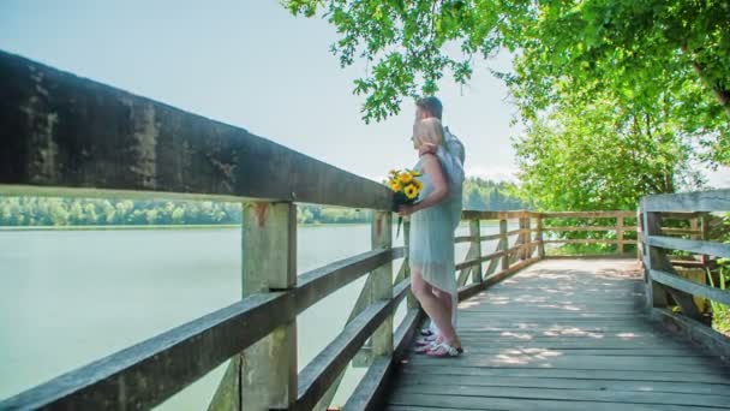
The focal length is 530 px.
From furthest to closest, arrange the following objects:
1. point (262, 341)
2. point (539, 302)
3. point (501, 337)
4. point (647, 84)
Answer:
1. point (647, 84)
2. point (539, 302)
3. point (501, 337)
4. point (262, 341)

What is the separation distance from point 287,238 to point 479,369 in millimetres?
2123

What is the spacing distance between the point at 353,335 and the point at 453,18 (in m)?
6.02

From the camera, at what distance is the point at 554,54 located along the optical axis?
6.77 metres

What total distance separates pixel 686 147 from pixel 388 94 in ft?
35.6

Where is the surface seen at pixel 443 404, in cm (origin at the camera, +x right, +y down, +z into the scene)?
(38, 97, 258)

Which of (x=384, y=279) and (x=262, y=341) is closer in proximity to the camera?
(x=262, y=341)

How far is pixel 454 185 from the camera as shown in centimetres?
313

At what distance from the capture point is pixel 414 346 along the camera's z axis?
358 cm

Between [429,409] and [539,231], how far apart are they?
9705mm

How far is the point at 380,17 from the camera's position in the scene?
8797mm

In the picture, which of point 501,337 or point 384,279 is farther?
point 501,337

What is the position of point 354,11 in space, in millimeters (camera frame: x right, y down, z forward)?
(-175, -3332, 9078)

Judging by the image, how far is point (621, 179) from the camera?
15.8 metres

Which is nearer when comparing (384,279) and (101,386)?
(101,386)

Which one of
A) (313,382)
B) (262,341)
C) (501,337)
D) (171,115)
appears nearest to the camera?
(171,115)

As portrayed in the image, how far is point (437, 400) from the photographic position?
8.60 ft

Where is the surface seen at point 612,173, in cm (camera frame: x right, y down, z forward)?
(746, -96, 1589)

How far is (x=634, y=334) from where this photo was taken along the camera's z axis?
13.2ft

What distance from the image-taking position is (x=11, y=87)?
583 mm

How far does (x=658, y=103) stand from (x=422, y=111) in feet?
35.4

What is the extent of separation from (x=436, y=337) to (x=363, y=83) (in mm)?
6515

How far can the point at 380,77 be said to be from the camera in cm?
914
